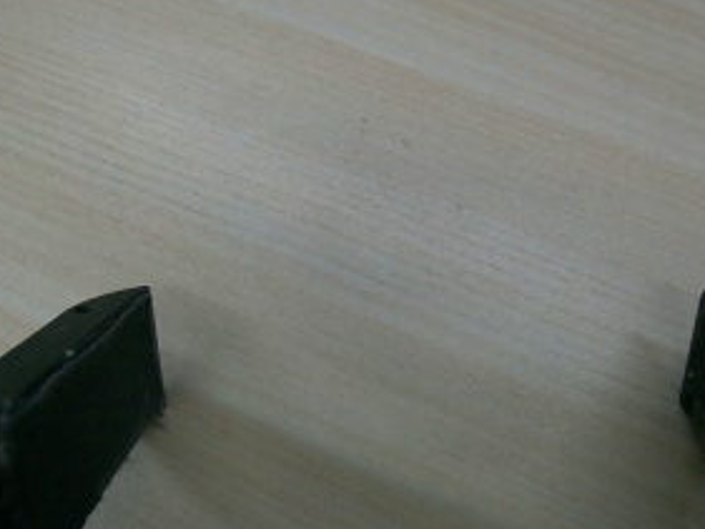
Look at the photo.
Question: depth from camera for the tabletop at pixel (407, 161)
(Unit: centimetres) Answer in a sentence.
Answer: The camera is separated from the tabletop at pixel (407, 161) by 11.9 centimetres.

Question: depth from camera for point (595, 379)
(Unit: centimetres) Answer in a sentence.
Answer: The camera is separated from point (595, 379) by 10.3 centimetres.

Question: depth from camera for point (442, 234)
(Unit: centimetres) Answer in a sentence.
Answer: The camera is separated from point (442, 234) by 11.3 centimetres.

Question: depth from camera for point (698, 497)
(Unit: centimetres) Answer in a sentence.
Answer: The camera is separated from point (698, 497) by 9.6 centimetres.

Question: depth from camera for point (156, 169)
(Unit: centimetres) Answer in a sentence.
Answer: The camera is separated from point (156, 169) by 11.9 centimetres.

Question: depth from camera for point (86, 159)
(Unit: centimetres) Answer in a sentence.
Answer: The camera is separated from point (86, 159) by 12.0 centimetres.

